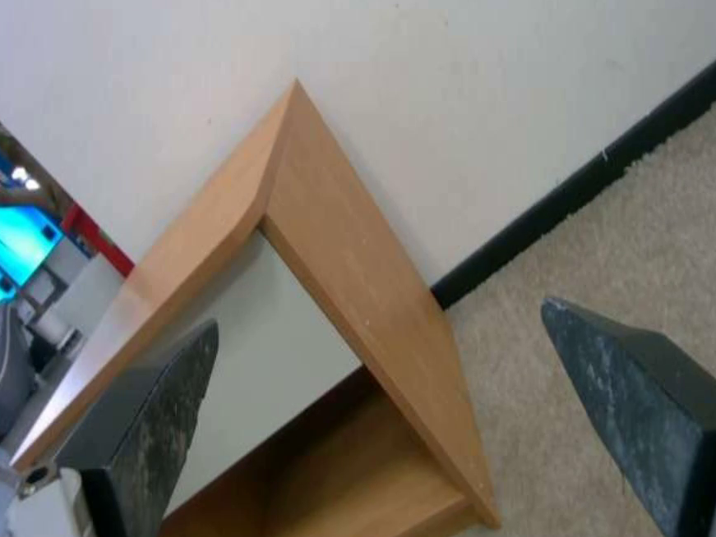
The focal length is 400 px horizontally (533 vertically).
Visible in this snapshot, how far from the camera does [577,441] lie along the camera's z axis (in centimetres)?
52.1

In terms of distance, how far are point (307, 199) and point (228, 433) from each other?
0.700 feet

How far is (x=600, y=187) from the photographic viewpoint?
719mm

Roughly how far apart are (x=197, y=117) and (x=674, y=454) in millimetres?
683

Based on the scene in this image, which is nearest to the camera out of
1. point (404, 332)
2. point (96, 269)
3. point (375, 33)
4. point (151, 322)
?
point (151, 322)

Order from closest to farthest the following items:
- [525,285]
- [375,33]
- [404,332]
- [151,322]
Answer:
[151,322], [404,332], [375,33], [525,285]

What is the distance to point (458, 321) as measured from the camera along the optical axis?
775 millimetres

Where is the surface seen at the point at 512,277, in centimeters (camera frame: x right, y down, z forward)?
(28.7, 1.2, 74.8)

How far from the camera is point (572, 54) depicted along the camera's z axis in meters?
0.63

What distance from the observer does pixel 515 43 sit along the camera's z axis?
616mm

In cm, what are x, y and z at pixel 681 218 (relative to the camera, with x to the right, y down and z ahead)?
(47.9, -5.6, 59.9)

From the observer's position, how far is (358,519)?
1.917 feet

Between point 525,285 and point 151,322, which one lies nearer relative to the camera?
point 151,322

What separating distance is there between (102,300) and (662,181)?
4.065 ft

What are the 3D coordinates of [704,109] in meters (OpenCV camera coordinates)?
(0.568, -0.196, 0.669)

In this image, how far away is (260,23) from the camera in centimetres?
59.1

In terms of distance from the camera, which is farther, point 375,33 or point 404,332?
point 375,33

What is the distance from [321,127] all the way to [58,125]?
434mm

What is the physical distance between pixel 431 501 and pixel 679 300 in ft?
1.26

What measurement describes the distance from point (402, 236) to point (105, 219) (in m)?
0.54

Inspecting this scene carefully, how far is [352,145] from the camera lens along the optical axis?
67.1 cm

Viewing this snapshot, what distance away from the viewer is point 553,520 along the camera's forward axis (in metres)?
0.49

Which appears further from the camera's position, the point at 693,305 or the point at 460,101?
the point at 460,101
